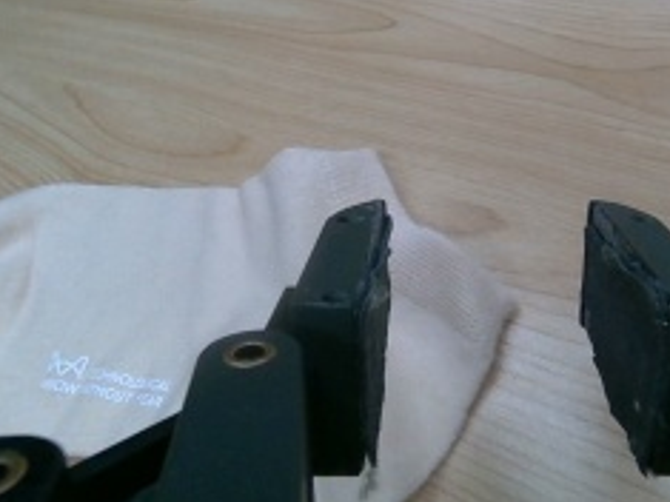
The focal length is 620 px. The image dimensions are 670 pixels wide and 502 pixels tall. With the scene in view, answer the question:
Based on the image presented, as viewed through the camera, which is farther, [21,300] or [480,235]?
[21,300]

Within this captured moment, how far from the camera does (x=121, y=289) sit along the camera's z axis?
0.639ft

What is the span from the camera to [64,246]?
0.701 feet

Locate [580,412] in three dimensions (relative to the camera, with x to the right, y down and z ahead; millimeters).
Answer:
(52, 34, 127)

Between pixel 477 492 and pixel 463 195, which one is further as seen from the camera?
pixel 463 195

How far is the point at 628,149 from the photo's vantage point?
0.496 feet

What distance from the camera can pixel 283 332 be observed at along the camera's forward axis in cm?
7.6

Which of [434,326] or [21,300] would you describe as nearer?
[434,326]

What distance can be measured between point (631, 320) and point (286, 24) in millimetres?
188

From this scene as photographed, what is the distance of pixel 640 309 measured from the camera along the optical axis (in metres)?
0.074

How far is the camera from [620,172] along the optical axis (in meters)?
0.149

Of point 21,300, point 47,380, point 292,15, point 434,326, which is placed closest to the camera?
point 434,326

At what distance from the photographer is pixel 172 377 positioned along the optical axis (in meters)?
0.172

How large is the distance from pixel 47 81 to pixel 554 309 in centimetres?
22.6

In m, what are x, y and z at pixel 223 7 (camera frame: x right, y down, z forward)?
(-0.043, -0.097, 0.251)

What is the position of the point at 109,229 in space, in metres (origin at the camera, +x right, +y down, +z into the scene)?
(-0.070, -0.007, 0.210)

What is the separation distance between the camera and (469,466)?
0.430ft

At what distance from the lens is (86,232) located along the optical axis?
8.38 inches

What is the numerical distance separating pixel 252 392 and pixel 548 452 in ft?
0.274

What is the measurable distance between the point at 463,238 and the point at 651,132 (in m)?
0.057

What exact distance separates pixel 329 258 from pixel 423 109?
0.367ft

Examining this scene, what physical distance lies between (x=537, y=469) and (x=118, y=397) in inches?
4.35

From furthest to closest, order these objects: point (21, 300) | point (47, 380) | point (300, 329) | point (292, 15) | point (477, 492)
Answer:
point (292, 15) → point (21, 300) → point (47, 380) → point (477, 492) → point (300, 329)
